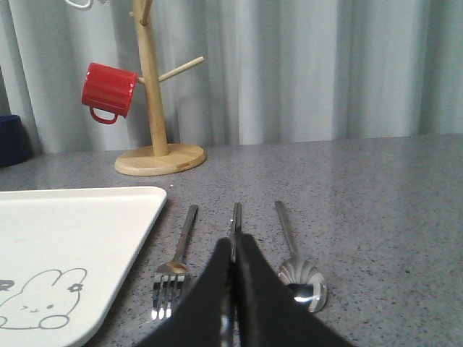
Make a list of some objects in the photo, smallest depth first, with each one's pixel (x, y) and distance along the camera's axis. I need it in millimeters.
- metal spoon: [307, 285]; 262 mm
- metal fork: [170, 277]; 270 mm
- white tray: [66, 255]; 335 mm
- red mug: [105, 87]; 513 mm
- wooden mug rack: [160, 157]; 581 mm
- gray curtain: [272, 71]; 643 mm

